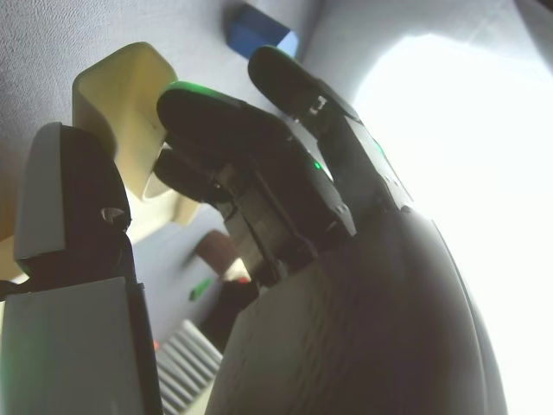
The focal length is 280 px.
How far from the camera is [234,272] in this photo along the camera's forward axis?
1.193 feet

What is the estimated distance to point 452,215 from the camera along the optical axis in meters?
0.326

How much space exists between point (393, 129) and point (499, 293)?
254 mm

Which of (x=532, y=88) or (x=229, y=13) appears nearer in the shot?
(x=229, y=13)

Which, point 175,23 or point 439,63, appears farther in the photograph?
point 439,63

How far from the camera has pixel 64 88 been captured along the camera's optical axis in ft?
0.378

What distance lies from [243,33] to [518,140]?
0.240m

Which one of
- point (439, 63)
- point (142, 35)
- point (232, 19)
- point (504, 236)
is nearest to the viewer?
point (142, 35)

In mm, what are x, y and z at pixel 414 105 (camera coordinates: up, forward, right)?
(110, 270, 112)

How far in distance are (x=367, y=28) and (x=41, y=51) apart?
23.8cm

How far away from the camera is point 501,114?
23.8 centimetres

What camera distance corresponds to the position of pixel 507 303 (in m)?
0.364

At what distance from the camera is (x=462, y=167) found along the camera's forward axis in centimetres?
28.5

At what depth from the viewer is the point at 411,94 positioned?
0.265m

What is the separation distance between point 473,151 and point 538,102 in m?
0.061

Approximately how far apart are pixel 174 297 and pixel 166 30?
36.0 cm

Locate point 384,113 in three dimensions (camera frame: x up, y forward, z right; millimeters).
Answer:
(109, 290, 91)

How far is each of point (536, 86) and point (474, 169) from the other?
8.5cm

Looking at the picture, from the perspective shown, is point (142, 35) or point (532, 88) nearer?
point (142, 35)

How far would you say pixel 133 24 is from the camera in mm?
123

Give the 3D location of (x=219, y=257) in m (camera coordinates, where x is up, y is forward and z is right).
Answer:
(-0.047, 0.364, -0.098)

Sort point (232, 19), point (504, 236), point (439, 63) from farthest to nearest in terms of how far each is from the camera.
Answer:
point (504, 236) > point (439, 63) > point (232, 19)

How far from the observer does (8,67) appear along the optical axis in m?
0.095
